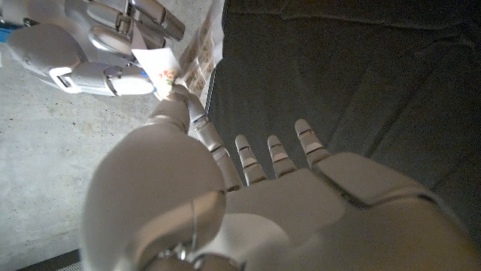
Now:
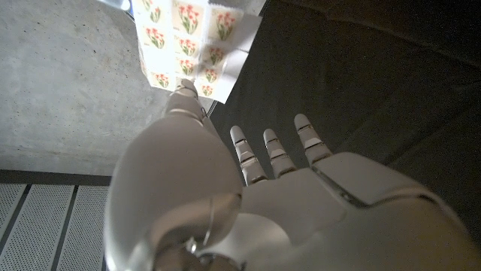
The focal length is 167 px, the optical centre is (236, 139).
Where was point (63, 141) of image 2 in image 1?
[68, 218]
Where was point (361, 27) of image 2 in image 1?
[316, 20]
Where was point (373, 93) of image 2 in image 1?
[347, 77]
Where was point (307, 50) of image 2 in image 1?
[275, 53]
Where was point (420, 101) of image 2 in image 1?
[390, 73]
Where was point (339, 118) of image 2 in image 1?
[324, 109]
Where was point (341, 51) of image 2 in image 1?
[306, 47]
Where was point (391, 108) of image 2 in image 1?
[367, 86]
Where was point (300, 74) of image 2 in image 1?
[275, 78]
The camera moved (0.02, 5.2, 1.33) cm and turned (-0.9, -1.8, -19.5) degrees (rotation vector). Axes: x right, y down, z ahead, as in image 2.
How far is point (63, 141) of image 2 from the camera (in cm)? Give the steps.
Same point in image 1: (68, 218)
Lens distortion: small, but non-square pixels can throw off triangulation
Depth ≈ 97.1 cm
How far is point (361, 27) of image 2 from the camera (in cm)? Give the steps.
Same point in image 1: (316, 20)
Lens distortion: small, but non-square pixels can throw off triangulation
Depth ≈ 43.2 cm
